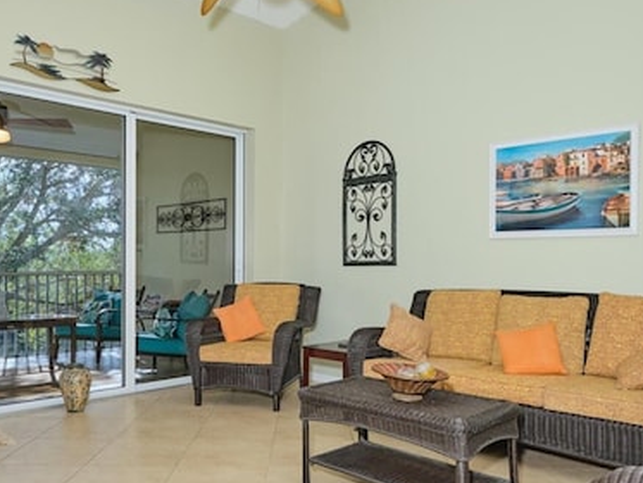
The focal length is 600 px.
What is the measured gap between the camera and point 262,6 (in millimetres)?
5322

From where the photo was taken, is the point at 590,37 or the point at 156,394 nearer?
the point at 590,37

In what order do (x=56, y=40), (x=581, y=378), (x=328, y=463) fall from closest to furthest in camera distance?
(x=328, y=463) < (x=581, y=378) < (x=56, y=40)

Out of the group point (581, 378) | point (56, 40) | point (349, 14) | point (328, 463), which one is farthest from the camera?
point (349, 14)

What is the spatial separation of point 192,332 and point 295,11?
3.05 metres

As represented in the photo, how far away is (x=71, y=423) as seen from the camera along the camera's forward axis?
12.7 feet

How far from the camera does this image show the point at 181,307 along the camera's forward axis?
5.11 m

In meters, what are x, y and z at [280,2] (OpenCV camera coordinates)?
(-0.37, -2.14, 5.29)

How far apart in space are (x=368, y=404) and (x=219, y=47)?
3779 millimetres

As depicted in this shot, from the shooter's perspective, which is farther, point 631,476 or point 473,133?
point 473,133

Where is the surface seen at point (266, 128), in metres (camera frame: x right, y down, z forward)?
(-0.52, -1.07, 5.61)

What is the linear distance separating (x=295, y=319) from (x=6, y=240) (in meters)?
2.19

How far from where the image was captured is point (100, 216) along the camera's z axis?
4.65 meters

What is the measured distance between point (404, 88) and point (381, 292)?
1.65 metres

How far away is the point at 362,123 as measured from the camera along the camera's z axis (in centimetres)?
505

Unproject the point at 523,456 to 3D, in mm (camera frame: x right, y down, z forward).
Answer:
(1131, 1204, 3387)

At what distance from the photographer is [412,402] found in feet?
8.31

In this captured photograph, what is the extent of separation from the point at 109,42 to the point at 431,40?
248 cm

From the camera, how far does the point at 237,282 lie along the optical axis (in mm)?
5604

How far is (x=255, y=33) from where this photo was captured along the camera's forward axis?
218 inches

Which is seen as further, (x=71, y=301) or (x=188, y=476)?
(x=71, y=301)

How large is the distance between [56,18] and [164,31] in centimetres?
89

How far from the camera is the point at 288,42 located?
18.7ft
